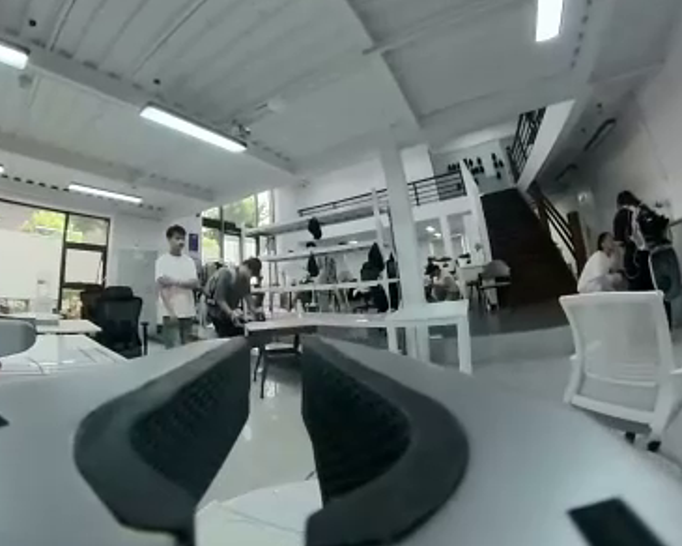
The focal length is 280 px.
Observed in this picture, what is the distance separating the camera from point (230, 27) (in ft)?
4.706

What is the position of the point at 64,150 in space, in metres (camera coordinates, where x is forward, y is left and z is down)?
(2.397, 3.697, -1.473)

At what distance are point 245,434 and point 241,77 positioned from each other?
9.680 ft

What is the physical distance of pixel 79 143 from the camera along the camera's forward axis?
2327 mm

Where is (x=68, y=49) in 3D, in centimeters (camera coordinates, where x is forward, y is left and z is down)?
(107.2, 208.5, -165.9)

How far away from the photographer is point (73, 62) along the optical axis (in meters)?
1.196

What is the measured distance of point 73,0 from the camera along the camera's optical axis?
735 millimetres

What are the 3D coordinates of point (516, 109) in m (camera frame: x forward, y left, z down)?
(2.821, -2.162, -1.741)

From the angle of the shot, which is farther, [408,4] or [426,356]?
[426,356]

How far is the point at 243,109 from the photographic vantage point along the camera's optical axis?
2508 millimetres

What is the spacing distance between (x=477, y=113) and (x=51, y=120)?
16.571ft

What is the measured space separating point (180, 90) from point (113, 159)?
199.7 cm

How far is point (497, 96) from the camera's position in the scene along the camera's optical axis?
2.836 meters

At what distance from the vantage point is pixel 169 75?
5.741 feet

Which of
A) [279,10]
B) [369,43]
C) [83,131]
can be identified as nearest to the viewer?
[279,10]

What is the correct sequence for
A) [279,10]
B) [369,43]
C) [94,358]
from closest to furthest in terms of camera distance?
1. [94,358]
2. [279,10]
3. [369,43]

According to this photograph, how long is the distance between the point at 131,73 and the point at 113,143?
1451 mm

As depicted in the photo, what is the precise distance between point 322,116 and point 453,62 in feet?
4.965

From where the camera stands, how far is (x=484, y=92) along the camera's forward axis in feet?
9.131

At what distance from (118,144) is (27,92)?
1363 mm

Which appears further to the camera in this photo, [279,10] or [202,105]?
[202,105]

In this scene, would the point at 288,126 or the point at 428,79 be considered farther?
the point at 288,126

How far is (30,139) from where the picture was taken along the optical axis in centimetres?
193.0
